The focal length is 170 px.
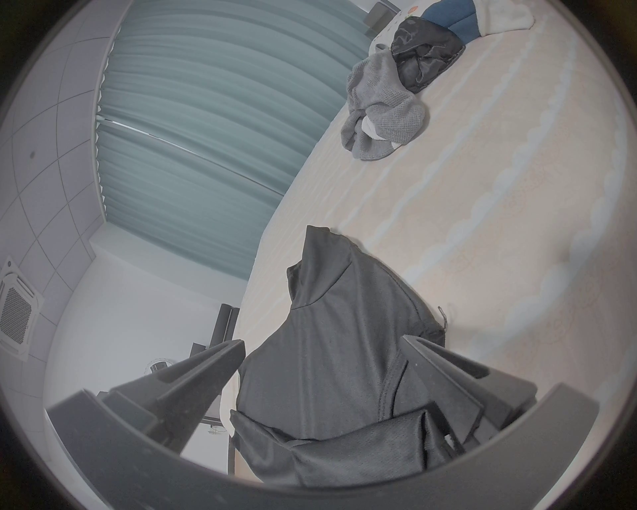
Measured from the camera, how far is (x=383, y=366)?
0.12 metres

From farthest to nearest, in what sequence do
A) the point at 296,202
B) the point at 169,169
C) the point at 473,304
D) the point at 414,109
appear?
the point at 169,169 > the point at 296,202 > the point at 414,109 > the point at 473,304

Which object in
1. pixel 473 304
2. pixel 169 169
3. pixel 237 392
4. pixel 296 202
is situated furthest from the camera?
pixel 169 169

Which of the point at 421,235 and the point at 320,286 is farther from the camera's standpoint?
the point at 320,286

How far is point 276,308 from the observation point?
16.17 inches

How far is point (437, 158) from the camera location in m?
0.15

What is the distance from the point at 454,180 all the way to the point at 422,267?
8.9 centimetres

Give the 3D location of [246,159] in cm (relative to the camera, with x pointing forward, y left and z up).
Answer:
(132.7, 63.0, 83.7)

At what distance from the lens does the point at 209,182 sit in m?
1.43

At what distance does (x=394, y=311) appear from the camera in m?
0.14

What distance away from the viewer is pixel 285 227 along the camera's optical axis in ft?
2.31

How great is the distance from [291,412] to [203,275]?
2598 millimetres

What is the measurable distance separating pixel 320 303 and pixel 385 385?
14.1cm

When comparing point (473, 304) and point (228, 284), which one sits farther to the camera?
point (228, 284)

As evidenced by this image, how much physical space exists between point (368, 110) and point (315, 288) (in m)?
0.30

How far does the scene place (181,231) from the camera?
1810mm

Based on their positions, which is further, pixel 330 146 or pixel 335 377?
pixel 330 146

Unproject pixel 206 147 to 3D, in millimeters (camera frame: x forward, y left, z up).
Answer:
(1199, 992, 948)

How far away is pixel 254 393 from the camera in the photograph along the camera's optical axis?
0.32 m

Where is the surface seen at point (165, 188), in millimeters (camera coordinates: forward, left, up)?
(1391, 1644, 717)

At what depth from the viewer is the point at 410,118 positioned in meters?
0.17

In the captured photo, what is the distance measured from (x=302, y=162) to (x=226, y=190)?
2.618 feet

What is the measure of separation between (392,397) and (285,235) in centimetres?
59.9
